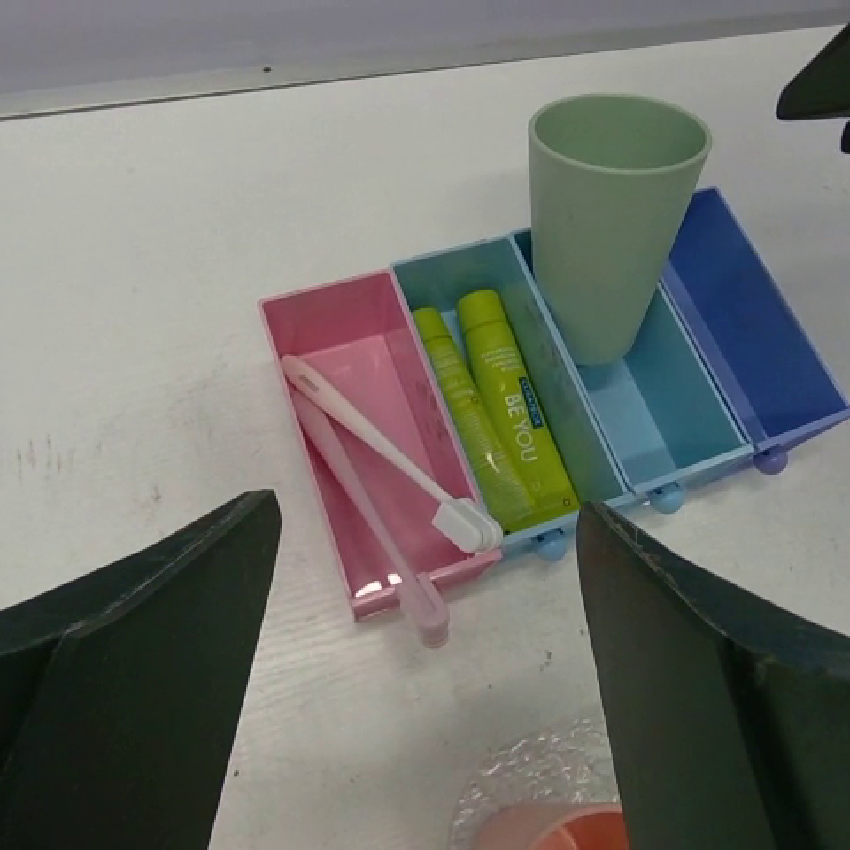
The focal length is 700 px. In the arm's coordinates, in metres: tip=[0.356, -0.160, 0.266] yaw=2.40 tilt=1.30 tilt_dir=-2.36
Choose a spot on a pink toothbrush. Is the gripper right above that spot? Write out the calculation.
Pink toothbrush: pixel (422, 602)
Going straight down, the gripper lands at: (367, 647)
Gap right in the picture ≈ 0.018 m
Gap up in the picture ≈ 0.008 m
Picture right, in the arm's axes = (cos(yaw), sin(yaw)) = (cos(2.40), sin(2.40)) = (-0.737, 0.675)
Picture up, in the arm's axes = (-sin(yaw), cos(yaw)) = (-0.675, -0.737)
Move = gap right · picture right + gap up · picture up = 0.018 · (-0.737, 0.675) + 0.008 · (-0.675, -0.737) = (-0.019, 0.006) m
New position = tip + move = (0.356, -0.160) + (-0.019, 0.006) = (0.337, -0.154) m
Distance to move = √((-0.019)² + 0.006²) = 0.01992 m
Lined up (within 0.02 m)? 0.01992 < 0.02, so yes
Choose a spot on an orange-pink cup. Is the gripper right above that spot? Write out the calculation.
Orange-pink cup: pixel (528, 824)
Going straight down, the gripper lands at: (367, 647)
Gap right in the picture ≈ 0.064 m
Gap up in the picture ≈ -0.076 m
Picture right, in the arm's axes = (cos(yaw), sin(yaw)) = (cos(2.40), sin(2.40)) = (-0.737, 0.675)
Picture up, in the arm's axes = (-sin(yaw), cos(yaw)) = (-0.675, -0.737)
Move = gap right · picture right + gap up · picture up = 0.064 · (-0.737, 0.675) + (-0.076) · (-0.675, -0.737) = (0.004, 0.099) m
New position = tip + move = (0.356, -0.160) + (0.004, 0.099) = (0.360, -0.061) m
Distance to move = √(0.004² + 0.099²) = 0.099 m
Lined up (within 0.02 m)? 0.099 ≥ 0.02, so no
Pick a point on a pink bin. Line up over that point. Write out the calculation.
Pink bin: pixel (347, 326)
Going straight down, the gripper lands at: (367, 647)
Gap right in the picture ≈ -0.024 m
Gap up in the picture ≈ 0.179 m
Picture right, in the arm's axes = (cos(yaw), sin(yaw)) = (cos(2.40), sin(2.40)) = (-0.737, 0.675)
Picture up, in the arm's axes = (-sin(yaw), cos(yaw)) = (-0.675, -0.737)
Move = gap right · picture right + gap up · picture up = -0.024 · (-0.737, 0.675) + 0.179 · (-0.675, -0.737) = (-0.103, -0.148) m
New position = tip + move = (0.356, -0.160) + (-0.103, -0.148) = (0.253, -0.308) m
Distance to move = √((-0.103)² + (-0.148)²) = 0.180 m
Already lined up (within 0.02 m)? 0.180 ≥ 0.02, so no
